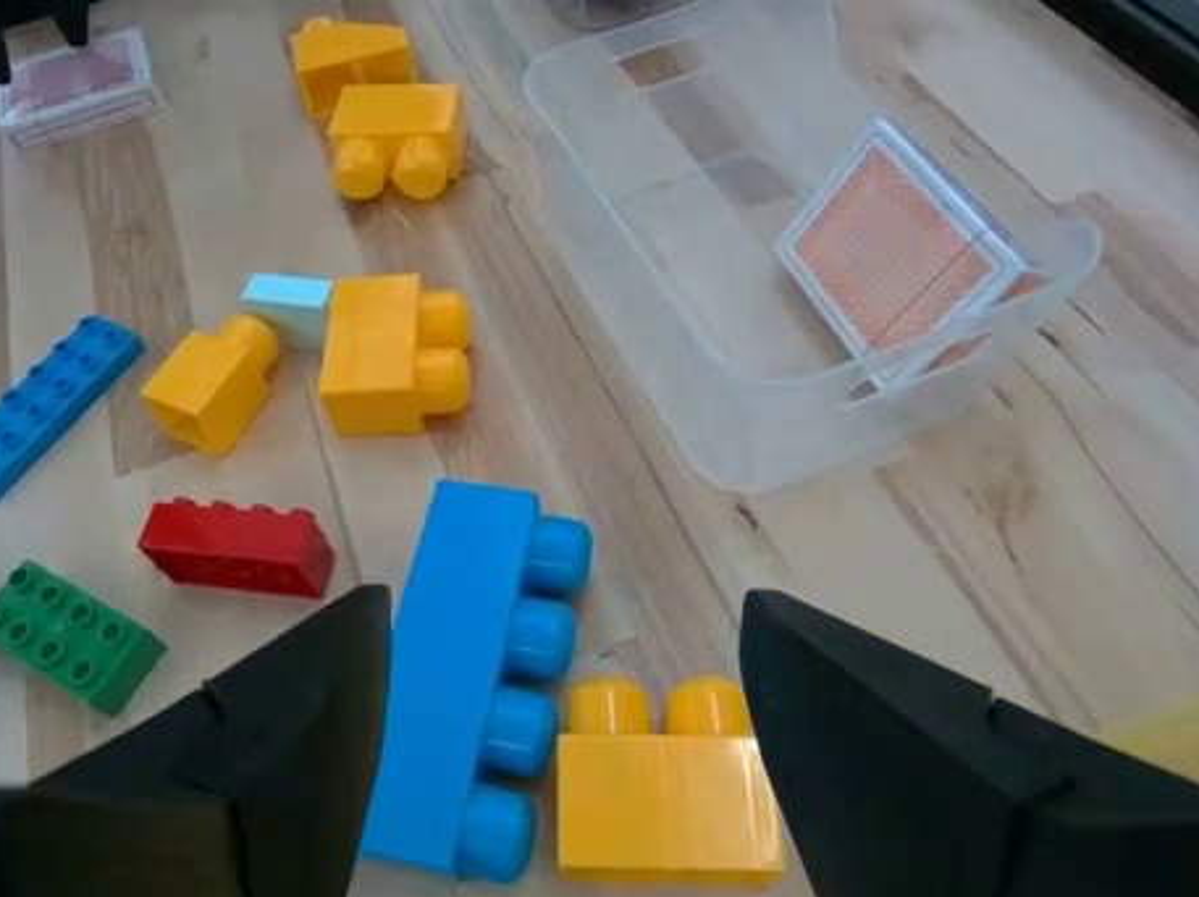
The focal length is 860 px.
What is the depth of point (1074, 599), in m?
0.294
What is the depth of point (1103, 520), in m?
0.308
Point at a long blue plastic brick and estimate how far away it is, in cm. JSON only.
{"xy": [24, 423], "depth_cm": 37.3}
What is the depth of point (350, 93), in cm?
44.1
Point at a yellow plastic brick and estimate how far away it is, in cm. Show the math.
Position in the image: (665, 796)
Opposite edges: (670, 698), (670, 879)
Apparent size = 879 − 698 = 181 px
True size ≈ 5.4 cm
Distance = focal length × true size / apparent size = 860 × 5.4 / 181 = 25.7 cm
